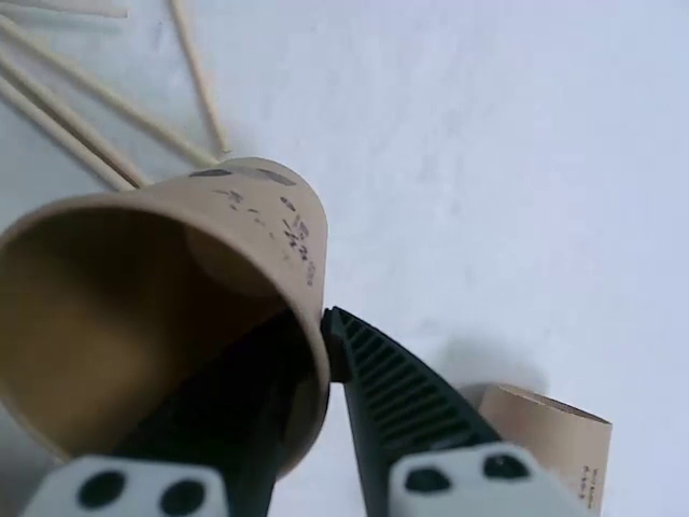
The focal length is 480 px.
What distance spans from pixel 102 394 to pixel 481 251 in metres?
0.17

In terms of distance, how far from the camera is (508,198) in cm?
22.9

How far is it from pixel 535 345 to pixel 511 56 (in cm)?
13.7

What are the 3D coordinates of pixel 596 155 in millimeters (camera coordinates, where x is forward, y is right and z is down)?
(232, 115, -49)

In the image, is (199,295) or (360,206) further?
(360,206)

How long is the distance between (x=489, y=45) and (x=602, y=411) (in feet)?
0.61

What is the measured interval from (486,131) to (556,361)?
116 millimetres

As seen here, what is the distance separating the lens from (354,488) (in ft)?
0.78

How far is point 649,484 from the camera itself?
25.1cm

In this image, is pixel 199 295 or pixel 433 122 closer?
pixel 199 295

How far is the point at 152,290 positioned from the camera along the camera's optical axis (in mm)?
157

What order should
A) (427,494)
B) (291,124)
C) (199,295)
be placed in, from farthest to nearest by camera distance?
(291,124) > (199,295) > (427,494)

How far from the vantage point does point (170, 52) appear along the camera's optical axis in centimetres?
20.9

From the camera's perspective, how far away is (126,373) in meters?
0.14

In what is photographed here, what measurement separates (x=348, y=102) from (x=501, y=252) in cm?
10.0

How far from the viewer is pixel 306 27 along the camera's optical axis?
0.701 feet

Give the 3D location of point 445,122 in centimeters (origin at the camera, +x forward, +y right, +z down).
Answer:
(22.3, 4.1, -6.3)

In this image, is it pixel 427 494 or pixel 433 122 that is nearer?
pixel 427 494

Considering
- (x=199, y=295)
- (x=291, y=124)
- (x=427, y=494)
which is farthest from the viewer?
(x=291, y=124)

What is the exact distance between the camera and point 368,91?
21.8cm

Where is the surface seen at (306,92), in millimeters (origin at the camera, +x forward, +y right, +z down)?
(216, -22, -74)

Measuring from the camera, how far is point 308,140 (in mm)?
217

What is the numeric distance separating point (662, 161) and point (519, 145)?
0.07 metres
